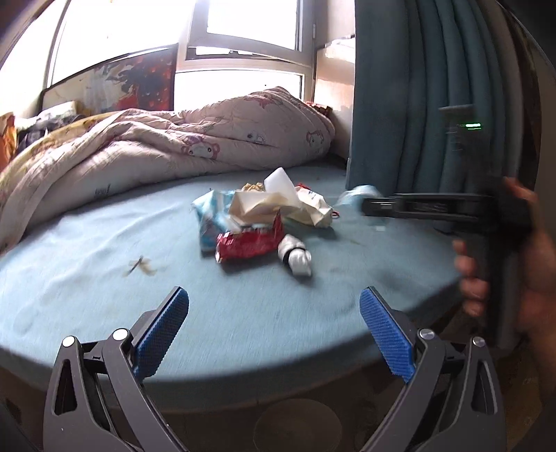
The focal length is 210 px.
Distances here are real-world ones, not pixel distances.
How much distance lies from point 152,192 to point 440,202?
1.728ft

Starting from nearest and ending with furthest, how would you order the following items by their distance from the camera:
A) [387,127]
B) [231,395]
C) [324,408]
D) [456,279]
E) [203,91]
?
[231,395], [456,279], [387,127], [324,408], [203,91]

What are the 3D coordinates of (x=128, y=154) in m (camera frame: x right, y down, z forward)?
(-0.360, -0.189, 0.411)

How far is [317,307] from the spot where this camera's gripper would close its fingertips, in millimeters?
74

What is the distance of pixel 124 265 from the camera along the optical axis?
214 millimetres

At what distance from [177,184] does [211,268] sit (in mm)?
354

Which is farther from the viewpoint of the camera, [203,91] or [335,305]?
[203,91]

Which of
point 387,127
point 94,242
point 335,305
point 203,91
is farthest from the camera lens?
point 203,91

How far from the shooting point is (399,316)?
0.257 ft

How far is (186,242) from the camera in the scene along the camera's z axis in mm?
269

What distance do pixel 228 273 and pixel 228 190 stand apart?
10.90 inches

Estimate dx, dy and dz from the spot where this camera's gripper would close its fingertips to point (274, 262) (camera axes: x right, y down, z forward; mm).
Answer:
(-1, 0, 110)

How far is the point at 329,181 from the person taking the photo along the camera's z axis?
550mm

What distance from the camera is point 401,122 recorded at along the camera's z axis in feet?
1.118

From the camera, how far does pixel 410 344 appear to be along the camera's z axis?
0.200 feet

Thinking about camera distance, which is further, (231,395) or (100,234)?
(100,234)

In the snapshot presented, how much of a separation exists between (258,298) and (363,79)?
0.420 m

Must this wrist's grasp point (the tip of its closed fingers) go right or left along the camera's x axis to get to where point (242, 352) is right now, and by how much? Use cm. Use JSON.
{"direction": "left", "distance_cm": 2.5}

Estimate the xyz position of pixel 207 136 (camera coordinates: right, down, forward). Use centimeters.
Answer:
(-18.3, -25.5, 51.7)

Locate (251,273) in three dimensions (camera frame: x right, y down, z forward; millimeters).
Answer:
(-25, 45, 223)

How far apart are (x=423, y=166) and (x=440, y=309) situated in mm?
313

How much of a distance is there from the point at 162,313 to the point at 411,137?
0.490 metres

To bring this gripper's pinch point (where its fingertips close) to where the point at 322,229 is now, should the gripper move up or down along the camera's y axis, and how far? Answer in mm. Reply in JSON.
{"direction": "up", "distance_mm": 38}

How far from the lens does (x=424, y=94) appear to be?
28.9 cm

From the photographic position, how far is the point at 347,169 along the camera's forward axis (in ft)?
1.498

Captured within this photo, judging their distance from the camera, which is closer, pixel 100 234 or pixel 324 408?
pixel 100 234

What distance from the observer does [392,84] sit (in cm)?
29.7
